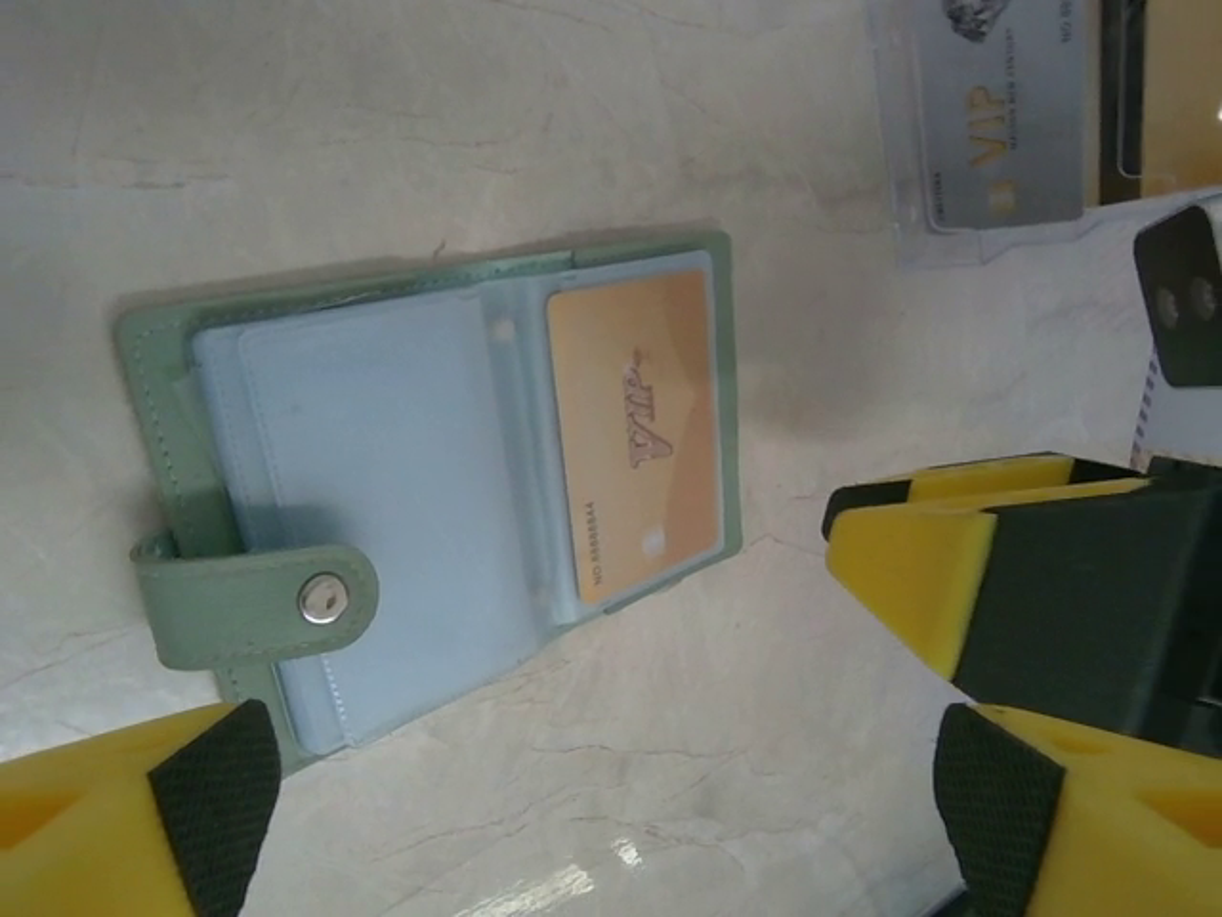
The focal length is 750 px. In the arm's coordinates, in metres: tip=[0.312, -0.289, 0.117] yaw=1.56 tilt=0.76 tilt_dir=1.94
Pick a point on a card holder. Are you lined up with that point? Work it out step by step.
Card holder: pixel (367, 425)
Going straight down, the gripper lands at: (350, 581)
Offset right in the image ≈ 0.010 m
Offset up in the image ≈ 0.029 m
Image right, in the arm's axes = (cos(yaw), sin(yaw)) = (cos(1.56), sin(1.56)) = (0.011, 1.000)
Image up, in the arm's axes = (-sin(yaw), cos(yaw)) = (-1.000, 0.011)
Move = offset right * image right + offset up * image up = 0.010 * (0.011, 1.000) + 0.029 * (-1.000, 0.011) = (-0.029, 0.010) m
New position = tip + move = (0.312, -0.289) + (-0.029, 0.010) = (0.283, -0.279) m
Distance to move = sqrt((-0.029)^2 + 0.010^2) = 0.031 m
Lined up (within 0.02 m)? 0.031 >= 0.02, so no
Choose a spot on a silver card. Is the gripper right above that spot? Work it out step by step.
Silver card: pixel (999, 62)
Going straight down, the gripper lands at: (350, 581)
Offset right in the image ≈ 0.224 m
Offset up in the image ≈ 0.133 m
Image right, in the arm's axes = (cos(yaw), sin(yaw)) = (cos(1.56), sin(1.56)) = (0.011, 1.000)
Image up, in the arm's axes = (-sin(yaw), cos(yaw)) = (-1.000, 0.011)
Move = offset right * image right + offset up * image up = 0.224 * (0.011, 1.000) + 0.133 * (-1.000, 0.011) = (-0.131, 0.225) m
New position = tip + move = (0.312, -0.289) + (-0.131, 0.225) = (0.181, -0.064) m
Distance to move = sqrt((-0.131)^2 + 0.225^2) = 0.260 m
Lined up (within 0.02 m)? 0.260 >= 0.02, so no
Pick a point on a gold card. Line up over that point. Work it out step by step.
Gold card: pixel (631, 342)
Going straight down, the gripper lands at: (350, 581)
Offset right in the image ≈ 0.085 m
Offset up in the image ≈ 0.044 m
Image right, in the arm's axes = (cos(yaw), sin(yaw)) = (cos(1.56), sin(1.56)) = (0.011, 1.000)
Image up, in the arm's axes = (-sin(yaw), cos(yaw)) = (-1.000, 0.011)
Move = offset right * image right + offset up * image up = 0.085 * (0.011, 1.000) + 0.044 * (-1.000, 0.011) = (-0.043, 0.085) m
New position = tip + move = (0.312, -0.289) + (-0.043, 0.085) = (0.269, -0.204) m
Distance to move = sqrt((-0.043)^2 + 0.085^2) = 0.095 m
Lined up before the move (within 0.02 m)? 0.095 >= 0.02, so no
